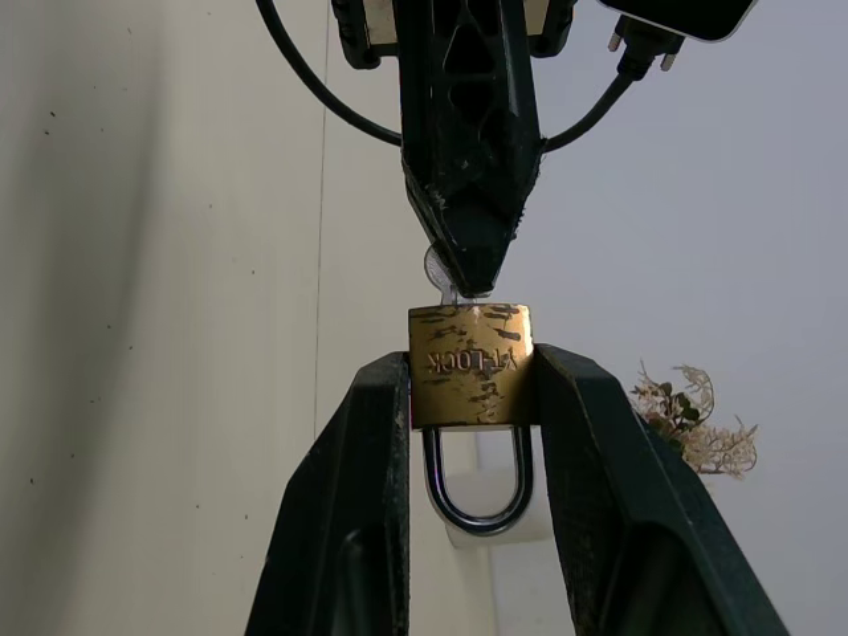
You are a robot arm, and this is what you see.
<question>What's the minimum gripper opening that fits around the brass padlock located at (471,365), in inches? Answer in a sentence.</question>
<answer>In reality, the brass padlock located at (471,365) is 0.9 in wide.</answer>
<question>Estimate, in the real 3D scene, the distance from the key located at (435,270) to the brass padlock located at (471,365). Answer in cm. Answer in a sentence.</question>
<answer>The direct distance between the key located at (435,270) and the brass padlock located at (471,365) works out to 2.3 cm.</answer>
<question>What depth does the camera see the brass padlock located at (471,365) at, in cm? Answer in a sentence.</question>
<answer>From the lens, the brass padlock located at (471,365) is about 9.5 cm away.</answer>
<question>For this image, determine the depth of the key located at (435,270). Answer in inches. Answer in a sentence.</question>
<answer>The key located at (435,270) sits 4.2 in from the camera.</answer>
